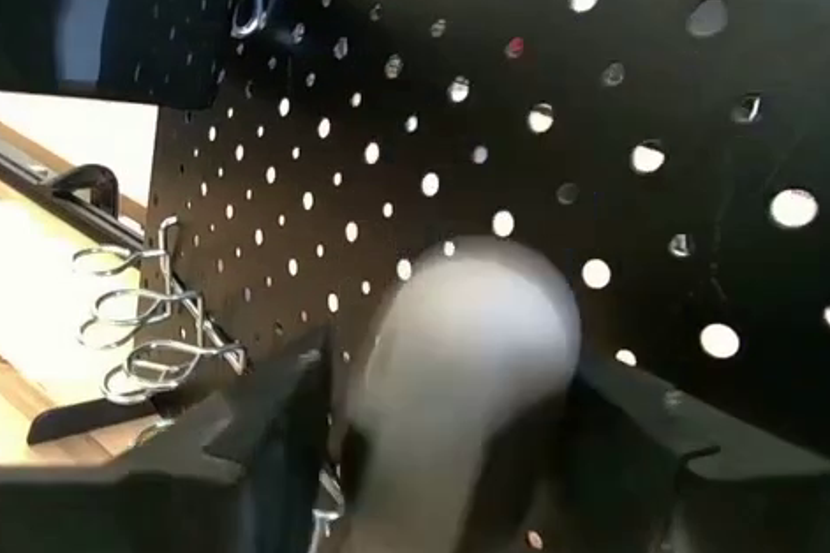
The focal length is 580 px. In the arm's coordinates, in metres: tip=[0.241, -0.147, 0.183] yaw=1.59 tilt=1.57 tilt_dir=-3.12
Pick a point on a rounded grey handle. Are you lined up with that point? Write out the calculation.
Rounded grey handle: pixel (483, 335)
Where the gripper would land if lowered vertically: below the image
Gap right in the image ≈ 0.000 m
Gap up in the image ≈ -0.029 m (measured in the arm's xy plane; from this camera angle, the point appears above the landing spot)
Image right, in the arm's axes = (cos(yaw), sin(yaw)) = (cos(1.59), sin(1.59)) = (-0.019, 1.000)
Image up, in the arm's axes = (-sin(yaw), cos(yaw)) = (-1.000, -0.019)
Move = gap right × image right + gap up × image up = 0.000 × (-0.019, 1.000) + (-0.029) × (-1.000, -0.019) = (0.029, 0.001) m
Target = tip + move = (0.241, -0.147) + (0.029, 0.001) = (0.270, -0.146) m
Distance to move = √(0.029² + 0.001²) = 0.029 m
Lined up (within 0.02 m)? 0.029 ≥ 0.02, so no
